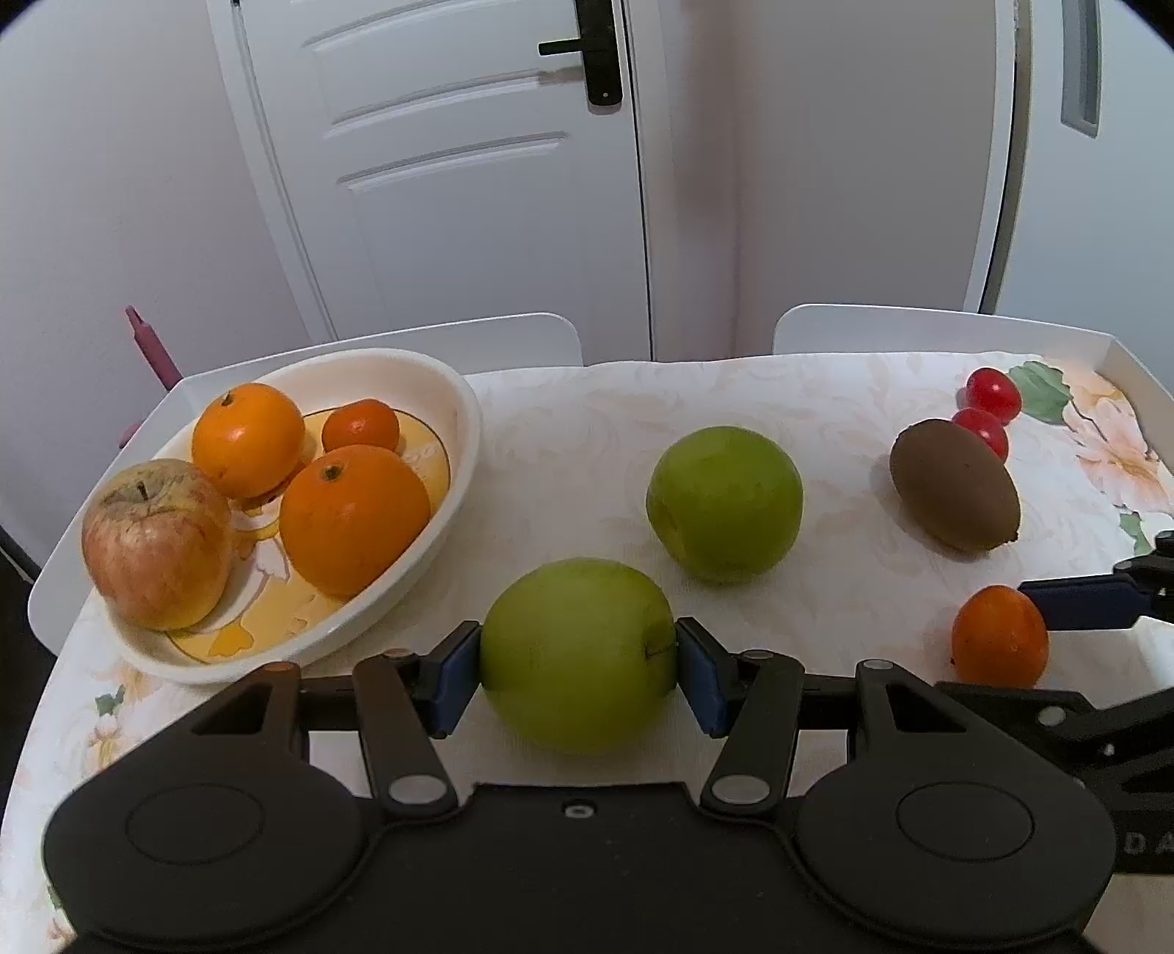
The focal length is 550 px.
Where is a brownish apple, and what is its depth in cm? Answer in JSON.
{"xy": [156, 531], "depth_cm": 15.4}
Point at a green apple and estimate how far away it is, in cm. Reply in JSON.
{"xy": [580, 641], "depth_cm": 12.3}
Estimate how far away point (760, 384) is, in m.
0.270
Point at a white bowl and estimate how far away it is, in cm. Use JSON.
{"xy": [422, 385], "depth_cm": 25.8}
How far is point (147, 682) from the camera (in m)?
0.175
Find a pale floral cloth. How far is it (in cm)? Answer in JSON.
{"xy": [577, 442], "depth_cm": 25.3}
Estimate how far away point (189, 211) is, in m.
0.721
